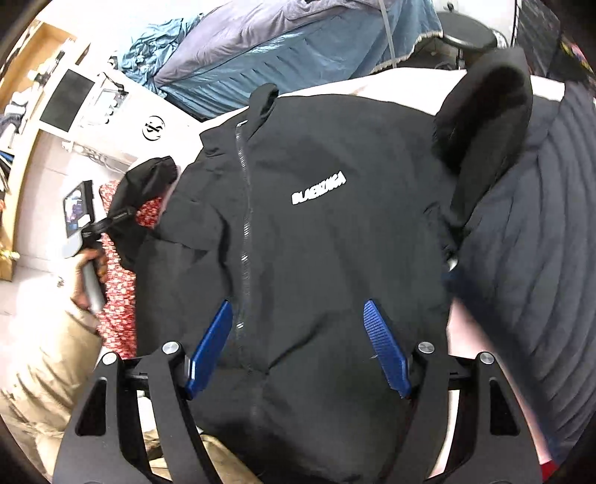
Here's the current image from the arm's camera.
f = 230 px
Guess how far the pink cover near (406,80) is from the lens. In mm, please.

About 294 millimetres from the camera.

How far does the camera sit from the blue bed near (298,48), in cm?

About 64.9 centimetres.

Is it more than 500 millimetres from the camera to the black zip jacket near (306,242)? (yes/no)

no

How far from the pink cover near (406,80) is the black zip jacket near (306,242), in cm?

About 33.8 centimetres, straight-line.

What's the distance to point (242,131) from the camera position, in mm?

Maybe 373 millimetres.

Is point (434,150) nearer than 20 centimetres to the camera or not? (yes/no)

no

